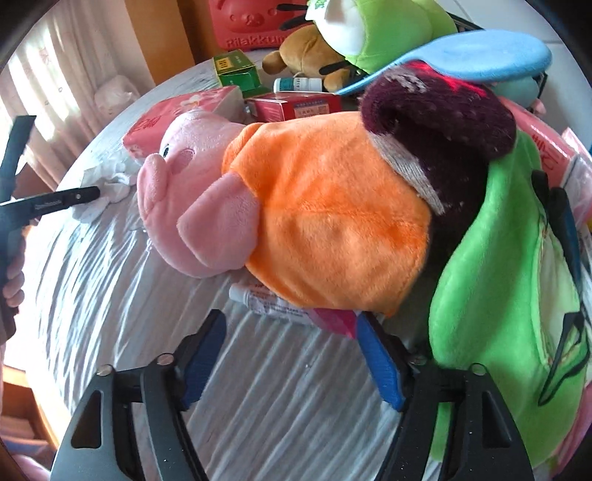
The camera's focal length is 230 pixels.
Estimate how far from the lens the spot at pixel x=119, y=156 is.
It's roughly 8.2 inches from the lens.

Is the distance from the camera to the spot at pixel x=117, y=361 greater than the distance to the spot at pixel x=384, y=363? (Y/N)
Y.

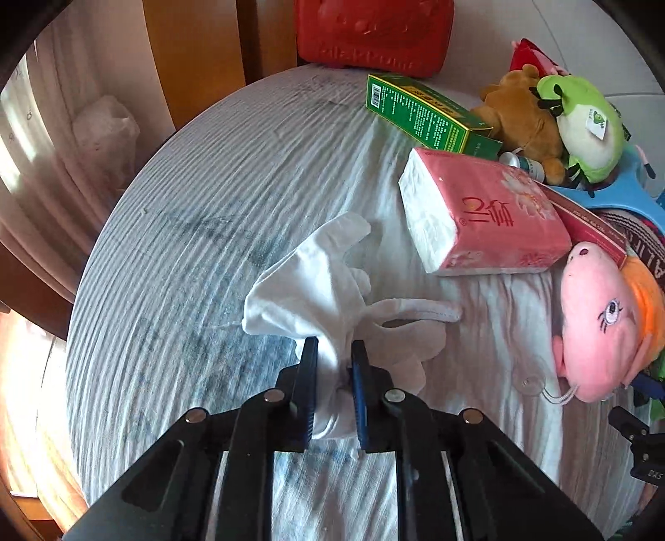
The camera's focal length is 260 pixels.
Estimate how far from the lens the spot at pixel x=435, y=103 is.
It's roughly 7.8 inches from the lens.

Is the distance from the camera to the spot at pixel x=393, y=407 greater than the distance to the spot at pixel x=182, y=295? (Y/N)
N.

